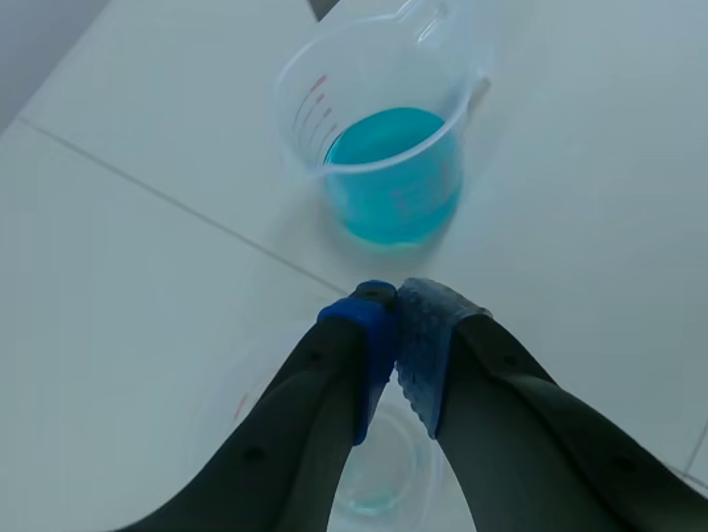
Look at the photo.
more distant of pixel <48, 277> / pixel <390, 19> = pixel <48, 277>
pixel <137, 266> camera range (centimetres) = 33.9
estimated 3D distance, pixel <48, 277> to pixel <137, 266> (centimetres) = 7.3
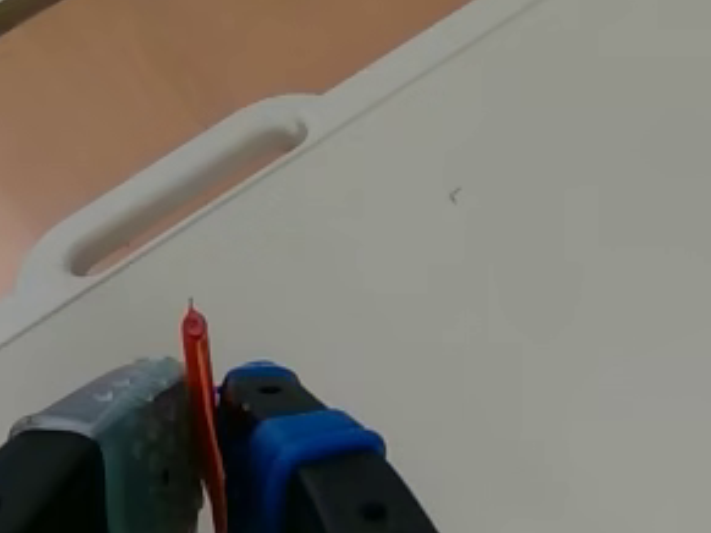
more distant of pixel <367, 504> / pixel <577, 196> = pixel <577, 196>
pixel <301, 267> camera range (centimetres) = 32.7
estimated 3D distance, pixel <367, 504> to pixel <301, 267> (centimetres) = 23.8
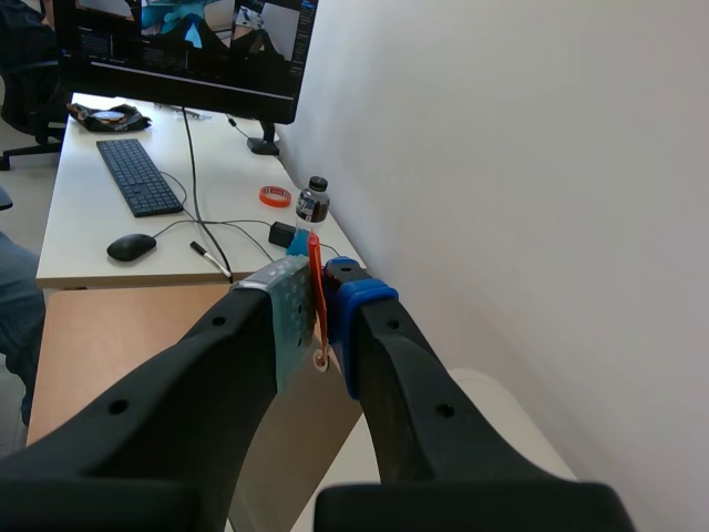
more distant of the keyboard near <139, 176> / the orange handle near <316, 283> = keyboard
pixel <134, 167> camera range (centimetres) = 117.0
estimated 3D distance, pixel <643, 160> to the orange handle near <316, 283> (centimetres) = 57.2
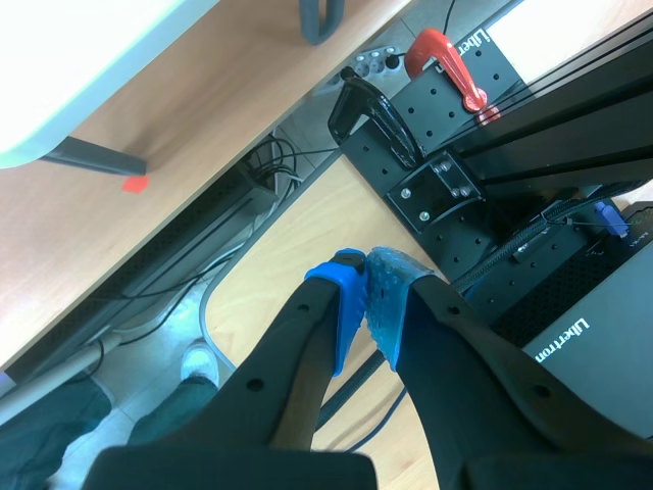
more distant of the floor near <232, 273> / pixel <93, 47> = floor near <232, 273>
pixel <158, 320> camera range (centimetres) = 115.8
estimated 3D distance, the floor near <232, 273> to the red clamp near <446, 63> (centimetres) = 30.3
